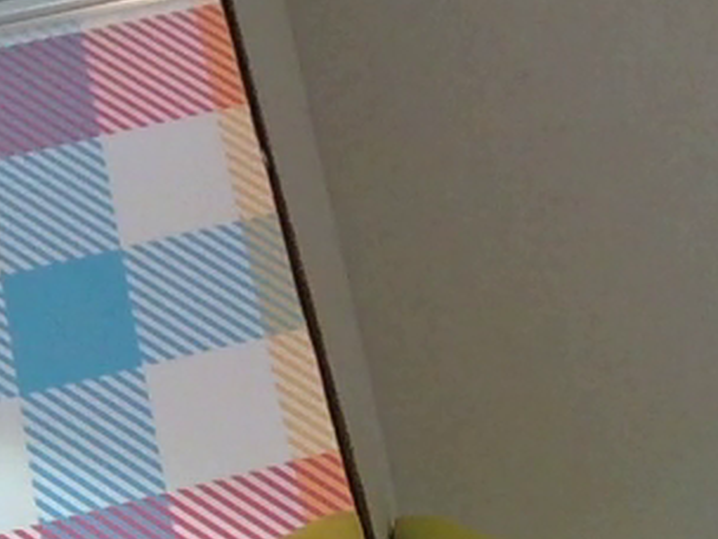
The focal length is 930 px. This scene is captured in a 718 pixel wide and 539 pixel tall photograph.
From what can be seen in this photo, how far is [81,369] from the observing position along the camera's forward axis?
0.656m

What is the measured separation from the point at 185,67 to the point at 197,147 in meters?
0.065

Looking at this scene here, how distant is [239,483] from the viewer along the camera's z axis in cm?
64.3

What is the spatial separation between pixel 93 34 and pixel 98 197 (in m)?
0.130

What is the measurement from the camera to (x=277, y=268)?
672 millimetres

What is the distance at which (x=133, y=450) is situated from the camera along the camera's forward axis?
646mm

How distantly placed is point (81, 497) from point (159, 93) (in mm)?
295

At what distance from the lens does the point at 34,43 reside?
701mm

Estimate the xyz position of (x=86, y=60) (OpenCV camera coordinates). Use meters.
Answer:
(-0.207, -0.159, 0.699)

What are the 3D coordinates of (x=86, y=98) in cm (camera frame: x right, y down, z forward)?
(-20.5, -12.9, 69.4)

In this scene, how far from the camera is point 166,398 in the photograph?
0.653m

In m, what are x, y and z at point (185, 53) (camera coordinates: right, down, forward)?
(-0.132, -0.165, 0.702)

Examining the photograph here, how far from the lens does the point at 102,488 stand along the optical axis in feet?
2.101

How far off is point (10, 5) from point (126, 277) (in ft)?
0.739

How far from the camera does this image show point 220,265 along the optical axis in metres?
0.671

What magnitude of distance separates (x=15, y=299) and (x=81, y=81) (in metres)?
0.169

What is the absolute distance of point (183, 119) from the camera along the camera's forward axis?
692 millimetres
